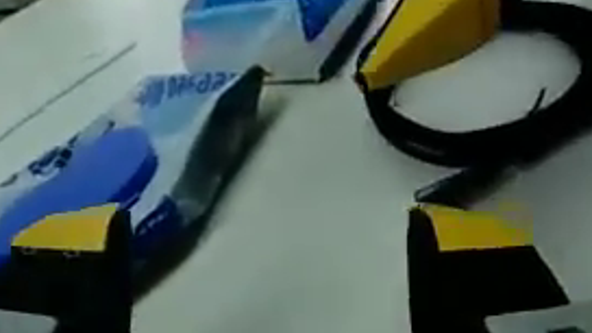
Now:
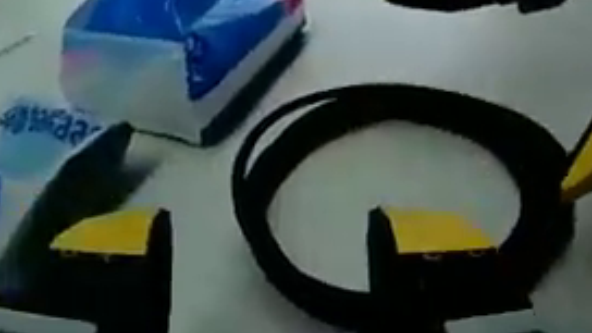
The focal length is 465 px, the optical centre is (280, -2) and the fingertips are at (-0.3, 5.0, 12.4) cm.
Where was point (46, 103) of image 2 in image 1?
[180, 73]
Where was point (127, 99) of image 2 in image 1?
[250, 54]
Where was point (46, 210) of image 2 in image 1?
[206, 147]
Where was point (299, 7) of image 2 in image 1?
out of view
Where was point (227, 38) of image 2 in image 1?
out of view
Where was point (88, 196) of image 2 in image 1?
[238, 133]
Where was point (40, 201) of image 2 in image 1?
[198, 141]
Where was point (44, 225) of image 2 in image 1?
[207, 158]
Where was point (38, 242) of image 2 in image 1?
[205, 172]
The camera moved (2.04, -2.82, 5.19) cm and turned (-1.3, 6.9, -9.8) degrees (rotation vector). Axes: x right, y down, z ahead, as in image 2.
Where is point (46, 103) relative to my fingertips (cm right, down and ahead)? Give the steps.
Same point in image 1: (180, 73)
Lens distortion: too large to triangulate
Depth by eye ≈ 20.7 cm
Right of the camera ≈ -11.7 cm
Down from the camera ≈ 5.2 cm
From the fingertips = (right, down, depth) - fingertips = (-11.7, 5.2, 20.7) - (-0.3, 5.0, 12.4) = (-11.4, 0.2, 8.3) cm
Between the fingers? no
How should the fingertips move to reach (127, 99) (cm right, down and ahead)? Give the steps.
Same point in image 1: (250, 54)
Lens distortion: small
Corrected for the turn = (250, 54) rotated by (1.3, -6.9, 9.8) degrees = (185, 33)
Shift in y = 33 - 99 = -66 px
Pixels from centre = 33 - (-2) = 35 px
Depth = (focal length · move down - pixels from centre · move ahead) / shift = (465 · (-2.82) - 35 · 5.19) / (-66) = (-1311.3 - 181.65) / (-66) = -1492.95 / (-66) = 22.6 cm
Right of the camera ≈ -7.9 cm
Down from the camera ≈ 5.1 cm
From the fingertips = (right, down, depth) - fingertips = (-7.9, 5.1, 22.6) - (-0.3, 5.0, 12.4) = (-7.6, 0.1, 10.2) cm
Between the fingers? no
